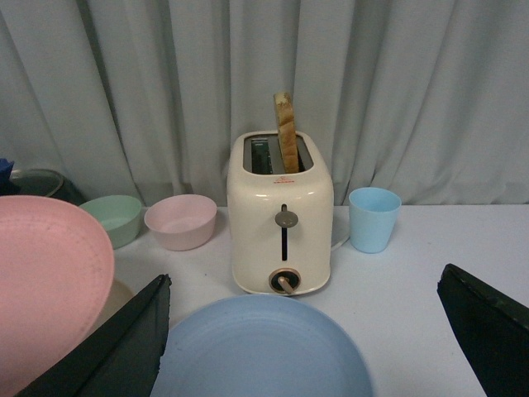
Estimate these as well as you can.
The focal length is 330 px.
Query: Moving forward 13 centimetres along where it's aimed, does the hand stay short of the cream toaster at (279, 211)?
Result: yes
Query: Compute the left/right, up/down and forward/back components of the move to the light blue plate at (246, 345), in the hand frame. Answer in cm.
Result: 2.9 centimetres left, 25.1 centimetres down, 16.1 centimetres forward
Query: Tell me the sideways offset of the pink plate at (55, 248) relative to the end effector. Answer in cm.
Result: 22.1 centimetres left
Query: Would moving the gripper 50 centimetres in its pointing direction leave it still before the pink plate at (55, 248)?
Result: no
